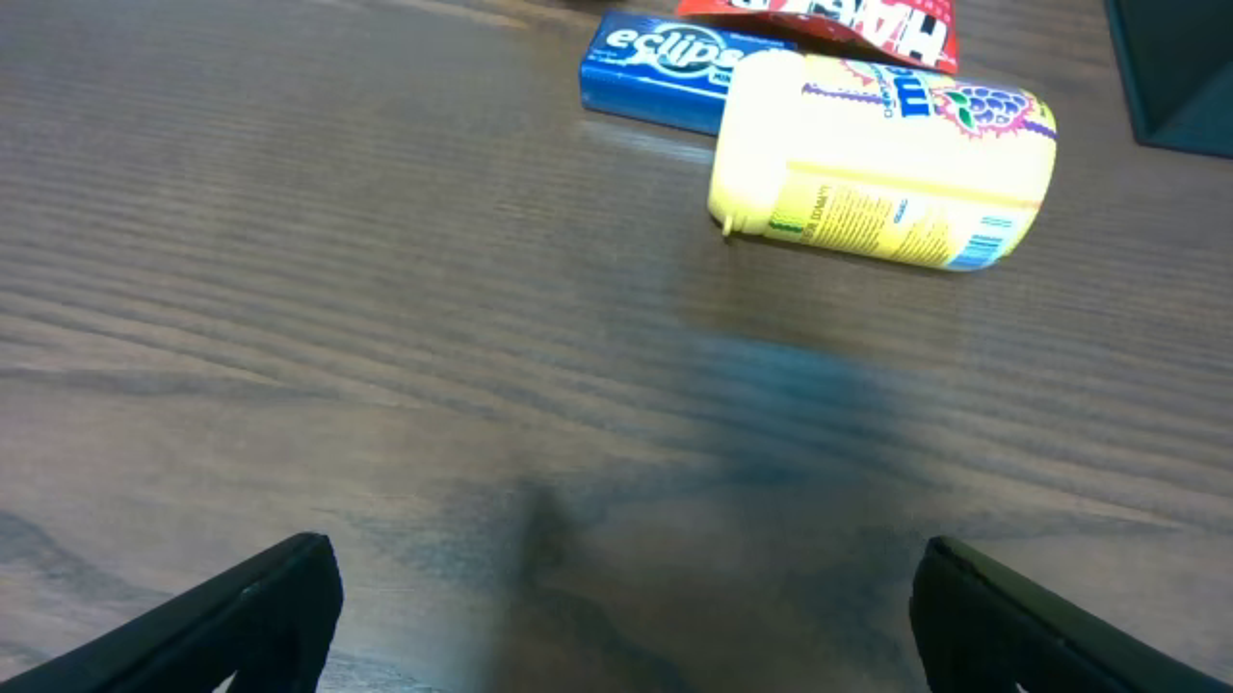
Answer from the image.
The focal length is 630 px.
Prompt: To push the blue Oreo pack away from the red packet at pixel <906, 27>, should I put my hand on the right or left side of the blue Oreo pack, as seen from the camera? Format: JSON
Response: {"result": "right"}

Prompt: Was the camera aimed too far left to have the yellow bottle at pixel <883, 162> centred? Format: JSON
Response: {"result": "yes"}

Prompt: Were the blue Oreo pack and the yellow bottle at pixel <883, 162> swapped, would the camera then see the yellow bottle at pixel <883, 162> to the right or left of the blue Oreo pack? Format: JSON
Response: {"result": "left"}

